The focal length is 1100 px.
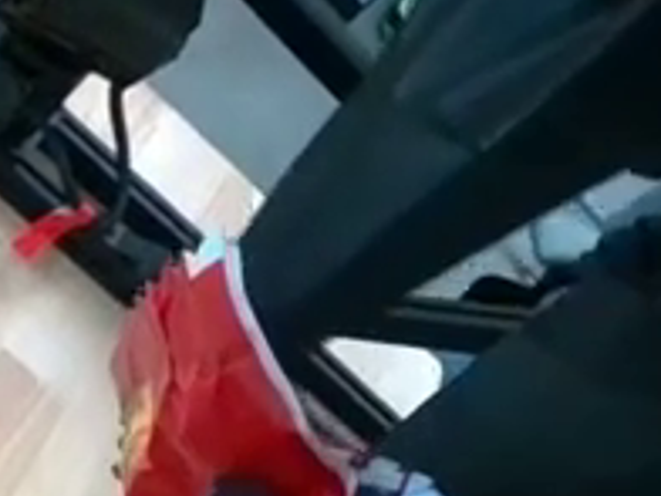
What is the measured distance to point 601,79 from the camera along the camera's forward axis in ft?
0.376

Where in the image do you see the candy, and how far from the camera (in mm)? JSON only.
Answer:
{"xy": [207, 399], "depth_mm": 108}

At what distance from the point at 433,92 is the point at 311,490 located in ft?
0.154

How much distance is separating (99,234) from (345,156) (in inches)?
19.12

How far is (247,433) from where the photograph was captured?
105 millimetres

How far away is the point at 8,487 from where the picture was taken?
48.5cm

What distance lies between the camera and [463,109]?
11.8cm

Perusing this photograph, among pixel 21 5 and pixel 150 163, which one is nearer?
pixel 21 5

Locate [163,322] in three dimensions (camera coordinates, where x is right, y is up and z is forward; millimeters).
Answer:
(-19, -8, 119)

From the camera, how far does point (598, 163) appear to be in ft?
0.387

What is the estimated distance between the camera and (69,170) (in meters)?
0.599

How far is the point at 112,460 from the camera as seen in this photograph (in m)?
0.538

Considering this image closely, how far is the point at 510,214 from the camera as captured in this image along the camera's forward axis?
0.382ft

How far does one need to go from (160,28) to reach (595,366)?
0.400 meters

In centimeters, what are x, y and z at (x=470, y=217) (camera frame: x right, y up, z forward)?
(1.4, 0.3, 11.5)
